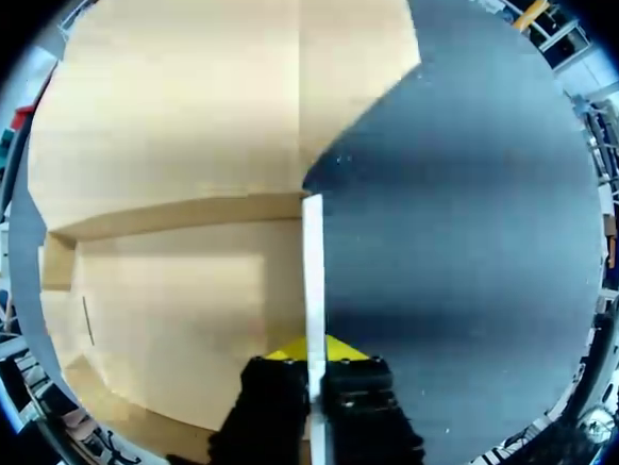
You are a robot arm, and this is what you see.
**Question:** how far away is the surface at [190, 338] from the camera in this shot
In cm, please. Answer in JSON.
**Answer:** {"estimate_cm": 10.3}

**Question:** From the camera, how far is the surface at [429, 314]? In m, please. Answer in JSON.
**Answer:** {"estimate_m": 0.101}

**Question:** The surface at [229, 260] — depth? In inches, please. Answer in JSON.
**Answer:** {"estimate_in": 4.2}

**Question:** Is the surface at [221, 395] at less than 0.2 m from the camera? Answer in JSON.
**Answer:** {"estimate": true}

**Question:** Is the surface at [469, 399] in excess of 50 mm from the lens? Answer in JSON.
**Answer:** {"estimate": true}

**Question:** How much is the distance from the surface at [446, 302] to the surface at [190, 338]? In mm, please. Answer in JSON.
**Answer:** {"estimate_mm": 145}

